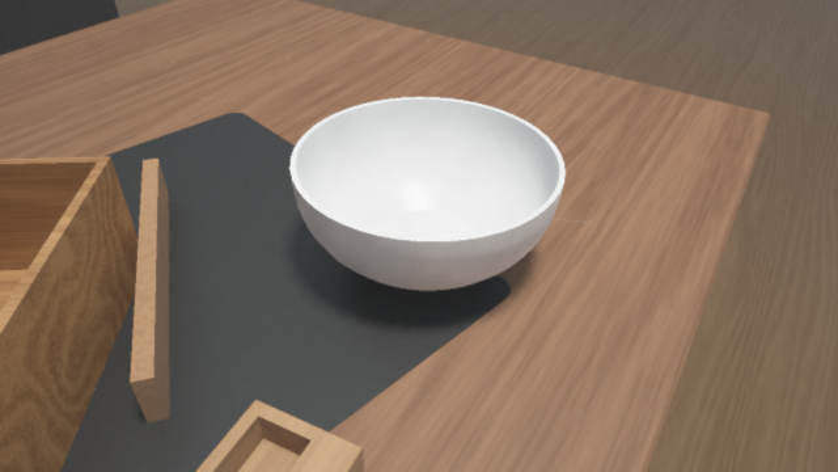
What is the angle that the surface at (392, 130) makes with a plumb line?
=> 13 degrees.
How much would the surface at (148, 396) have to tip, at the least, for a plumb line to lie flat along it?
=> 0 degrees.
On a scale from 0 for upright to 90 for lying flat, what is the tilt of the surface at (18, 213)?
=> 0 degrees.
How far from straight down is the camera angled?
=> 52 degrees.
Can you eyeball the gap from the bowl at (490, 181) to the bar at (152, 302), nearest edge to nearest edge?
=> 6.7 centimeters.
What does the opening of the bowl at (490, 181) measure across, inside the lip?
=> 12.4 centimeters.
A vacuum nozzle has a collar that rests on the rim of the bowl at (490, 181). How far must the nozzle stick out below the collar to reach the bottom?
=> 5.2 centimeters.
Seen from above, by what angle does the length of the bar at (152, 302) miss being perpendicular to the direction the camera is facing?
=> 72 degrees.
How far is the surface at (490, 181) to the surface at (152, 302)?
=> 18.2 centimeters.
